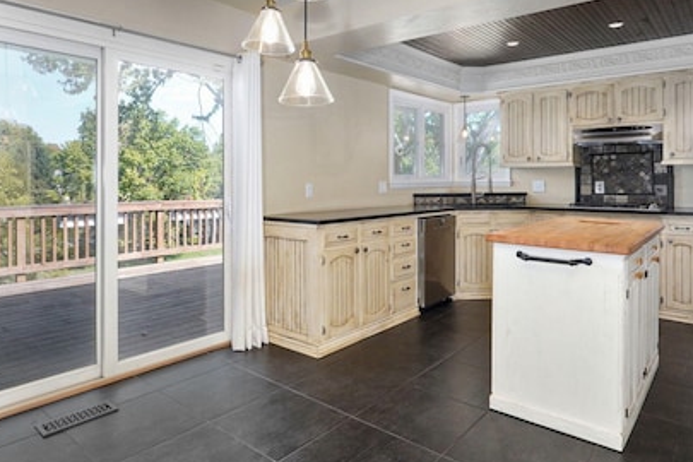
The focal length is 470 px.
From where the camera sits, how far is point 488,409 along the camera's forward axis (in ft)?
8.69

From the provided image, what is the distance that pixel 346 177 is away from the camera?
14.8 feet

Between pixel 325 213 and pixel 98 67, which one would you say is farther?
pixel 325 213

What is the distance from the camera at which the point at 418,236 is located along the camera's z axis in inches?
168

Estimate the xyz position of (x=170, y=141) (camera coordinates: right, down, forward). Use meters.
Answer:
(-1.22, -0.63, 3.21)

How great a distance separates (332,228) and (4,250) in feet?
6.44

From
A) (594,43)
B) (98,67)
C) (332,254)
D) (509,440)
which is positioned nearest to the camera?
(509,440)

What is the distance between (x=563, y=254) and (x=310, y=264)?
171 centimetres

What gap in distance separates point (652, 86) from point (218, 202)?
4.02 meters

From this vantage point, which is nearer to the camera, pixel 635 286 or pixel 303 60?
pixel 303 60

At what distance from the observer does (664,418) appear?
254 cm

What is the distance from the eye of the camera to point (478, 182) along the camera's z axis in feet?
18.8

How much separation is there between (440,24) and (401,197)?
2.46 meters

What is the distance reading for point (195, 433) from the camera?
7.95 feet

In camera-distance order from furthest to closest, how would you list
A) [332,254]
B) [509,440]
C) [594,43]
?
[594,43]
[332,254]
[509,440]

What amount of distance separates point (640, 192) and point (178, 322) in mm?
4445

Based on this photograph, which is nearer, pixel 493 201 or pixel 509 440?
pixel 509 440

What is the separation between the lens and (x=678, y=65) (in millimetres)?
4175

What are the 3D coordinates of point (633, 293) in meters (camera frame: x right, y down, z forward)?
(1.40, 0.29, 2.36)

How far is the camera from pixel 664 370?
3160 millimetres

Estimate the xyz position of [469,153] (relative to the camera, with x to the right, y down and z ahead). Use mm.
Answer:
(1537, -995, 5838)

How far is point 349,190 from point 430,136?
68.1 inches

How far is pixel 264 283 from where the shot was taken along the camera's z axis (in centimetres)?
365
